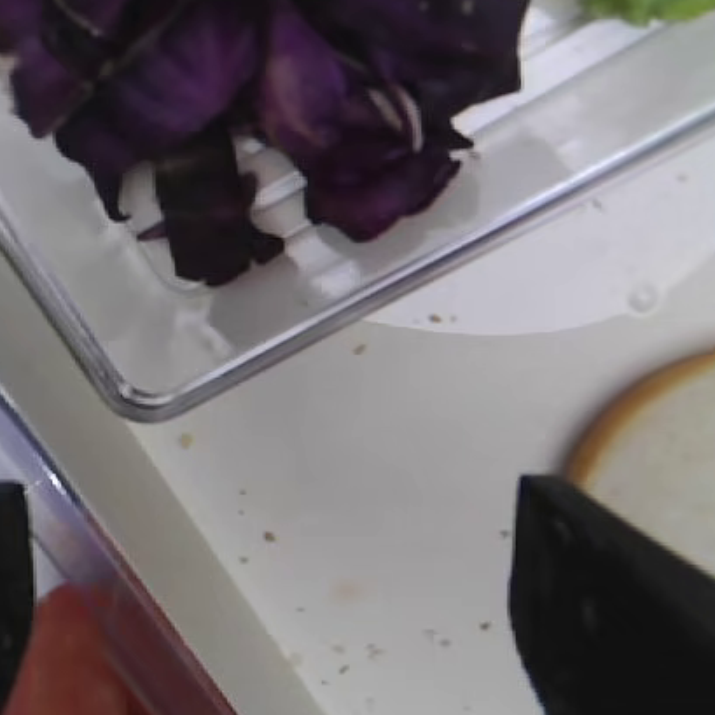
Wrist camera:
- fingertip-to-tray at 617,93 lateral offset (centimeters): right by 7.0
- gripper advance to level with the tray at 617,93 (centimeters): 7.6
